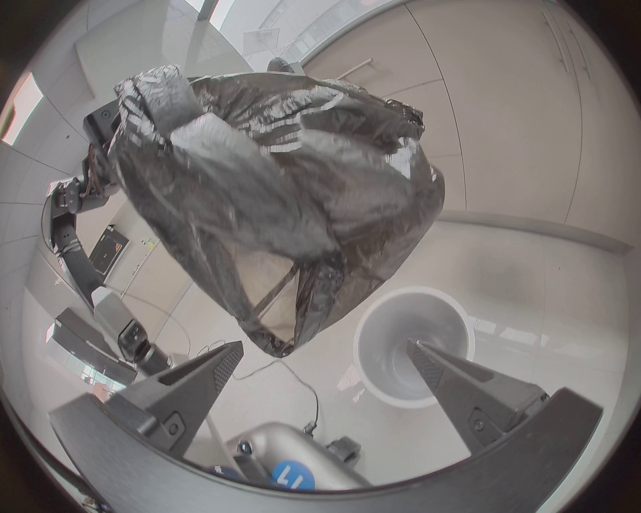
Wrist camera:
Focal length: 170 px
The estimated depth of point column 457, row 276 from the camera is 0.503 m.
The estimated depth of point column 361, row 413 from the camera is 0.396 m.
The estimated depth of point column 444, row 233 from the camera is 0.634 m.
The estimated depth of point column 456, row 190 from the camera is 0.466 m.
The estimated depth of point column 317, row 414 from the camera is 0.445 m.
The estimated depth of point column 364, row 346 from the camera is 0.341 m.
